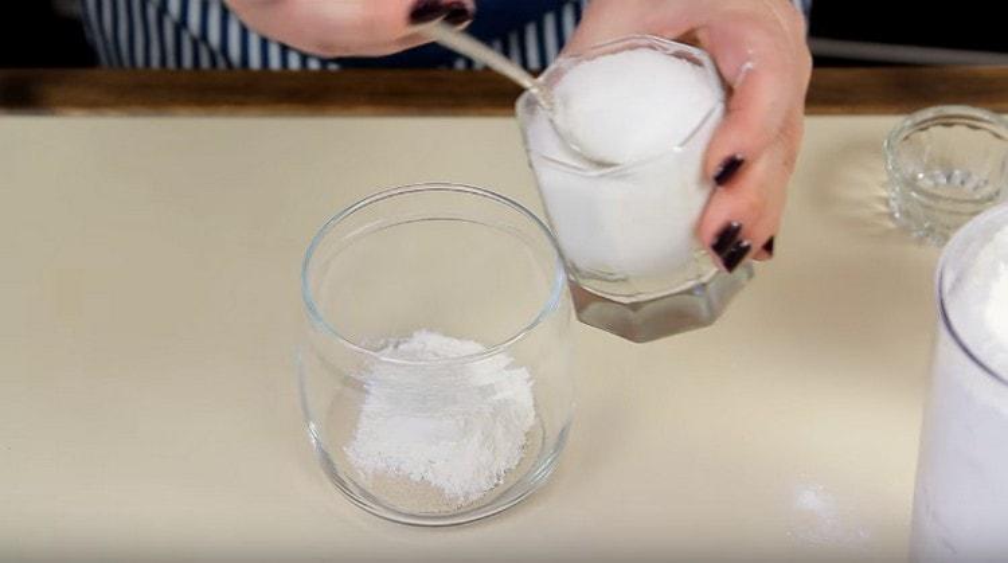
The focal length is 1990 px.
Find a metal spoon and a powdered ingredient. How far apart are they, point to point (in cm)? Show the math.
Metal spoon: at (508, 71), depth ~ 60.2 cm
Powdered ingredient: at (444, 417), depth ~ 60.9 cm
Gap in the image plane ~ 10.7 cm
Depth gap = 60.9 - 60.2 = 0.7 cm
Distance = sqrt(gap in the image plane**2 + depth gap**2) = sqrt(10.7**2 + 0.7**2) = 10.7 cm
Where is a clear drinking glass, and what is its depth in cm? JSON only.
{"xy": [422, 391], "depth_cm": 59.9}
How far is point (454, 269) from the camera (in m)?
0.675
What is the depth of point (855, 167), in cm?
73.3
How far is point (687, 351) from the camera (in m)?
0.673
